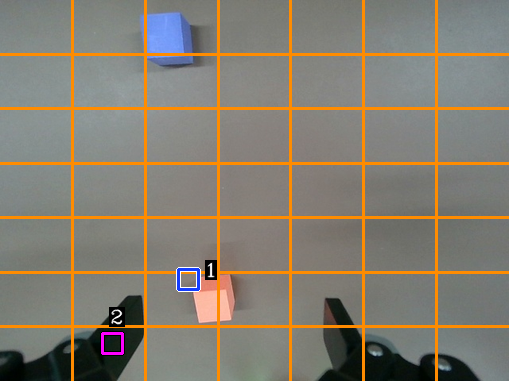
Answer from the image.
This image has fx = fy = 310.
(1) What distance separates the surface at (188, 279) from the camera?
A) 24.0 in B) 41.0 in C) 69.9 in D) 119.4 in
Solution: A
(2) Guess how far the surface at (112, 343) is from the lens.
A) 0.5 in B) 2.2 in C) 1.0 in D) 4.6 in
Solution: D
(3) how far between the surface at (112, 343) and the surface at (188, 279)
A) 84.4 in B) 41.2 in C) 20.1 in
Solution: C
